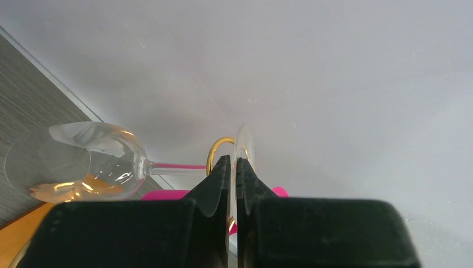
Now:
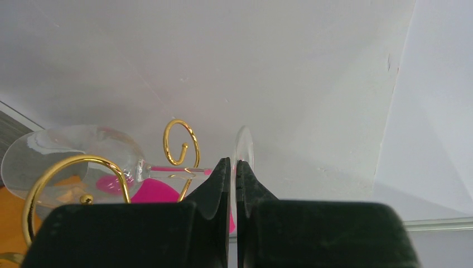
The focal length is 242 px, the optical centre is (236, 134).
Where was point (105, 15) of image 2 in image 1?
[184, 35]
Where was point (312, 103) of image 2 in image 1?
[401, 135]
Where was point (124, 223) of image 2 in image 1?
on the gripper
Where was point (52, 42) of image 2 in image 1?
[138, 61]
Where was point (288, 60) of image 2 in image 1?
[373, 81]
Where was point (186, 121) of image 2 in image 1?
hidden
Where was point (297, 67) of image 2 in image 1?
[385, 91]
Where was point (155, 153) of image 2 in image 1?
hidden
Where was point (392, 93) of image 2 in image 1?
out of view
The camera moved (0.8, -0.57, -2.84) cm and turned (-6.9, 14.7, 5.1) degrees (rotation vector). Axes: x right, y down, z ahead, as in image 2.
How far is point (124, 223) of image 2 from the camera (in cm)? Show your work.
In image 1: it moves with the camera, so can't triangulate
Depth ≈ 3.2 cm
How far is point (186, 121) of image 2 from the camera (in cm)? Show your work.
In image 1: hidden, so can't triangulate
Depth ≈ 42.5 cm
